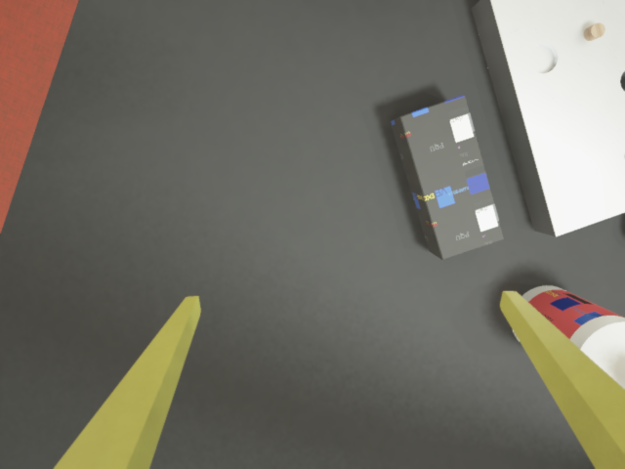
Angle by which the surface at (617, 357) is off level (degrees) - 55°
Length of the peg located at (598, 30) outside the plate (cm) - 1.0 centimetres
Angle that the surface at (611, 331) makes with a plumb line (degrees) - 34°
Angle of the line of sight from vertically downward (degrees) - 9°
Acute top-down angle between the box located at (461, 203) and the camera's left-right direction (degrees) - 71°
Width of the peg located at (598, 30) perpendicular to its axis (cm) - 1.1 centimetres
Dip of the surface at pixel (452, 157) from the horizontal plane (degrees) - 0°
